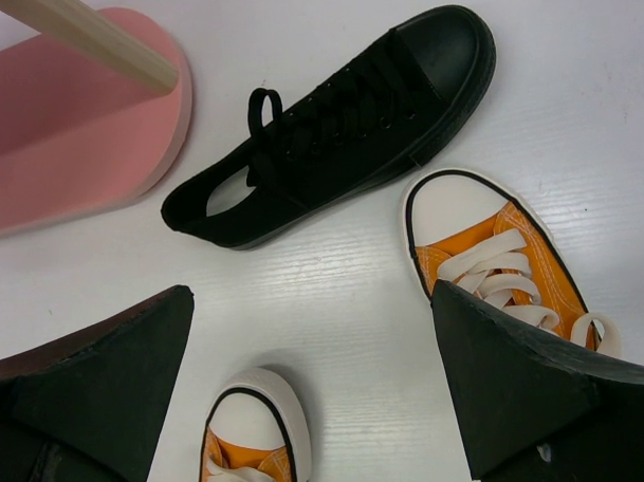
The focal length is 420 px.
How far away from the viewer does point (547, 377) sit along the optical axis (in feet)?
0.238

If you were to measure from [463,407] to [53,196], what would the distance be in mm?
403

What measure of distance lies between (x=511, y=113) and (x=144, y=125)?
29.3 centimetres

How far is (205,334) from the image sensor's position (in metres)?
0.356

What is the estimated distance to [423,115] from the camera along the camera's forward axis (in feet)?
0.891

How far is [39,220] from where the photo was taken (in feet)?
1.285

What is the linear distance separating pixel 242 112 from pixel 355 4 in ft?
0.417

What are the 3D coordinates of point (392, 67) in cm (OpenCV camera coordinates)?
(4.5, -11.1, 26.5)

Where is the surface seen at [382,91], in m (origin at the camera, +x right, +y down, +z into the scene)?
(0.039, -0.096, 0.266)

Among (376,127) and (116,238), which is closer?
(376,127)

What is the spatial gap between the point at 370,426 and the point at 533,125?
24.5 centimetres

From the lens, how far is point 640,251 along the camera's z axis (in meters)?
0.262

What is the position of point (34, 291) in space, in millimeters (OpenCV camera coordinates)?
(-291, 51, 420)

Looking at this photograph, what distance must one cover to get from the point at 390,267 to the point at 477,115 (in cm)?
12.7

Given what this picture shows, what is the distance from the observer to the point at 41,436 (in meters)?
0.072

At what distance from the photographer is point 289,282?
13.19 inches

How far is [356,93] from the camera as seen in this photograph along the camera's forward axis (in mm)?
267

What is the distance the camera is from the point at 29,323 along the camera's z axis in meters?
0.420

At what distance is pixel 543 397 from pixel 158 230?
1.177 feet

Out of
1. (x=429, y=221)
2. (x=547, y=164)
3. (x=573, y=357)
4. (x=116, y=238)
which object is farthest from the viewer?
(x=116, y=238)

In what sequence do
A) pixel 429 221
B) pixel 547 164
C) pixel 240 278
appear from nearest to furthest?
1. pixel 429 221
2. pixel 547 164
3. pixel 240 278

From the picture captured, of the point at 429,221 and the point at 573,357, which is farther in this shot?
the point at 429,221

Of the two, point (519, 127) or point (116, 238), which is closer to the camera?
point (519, 127)
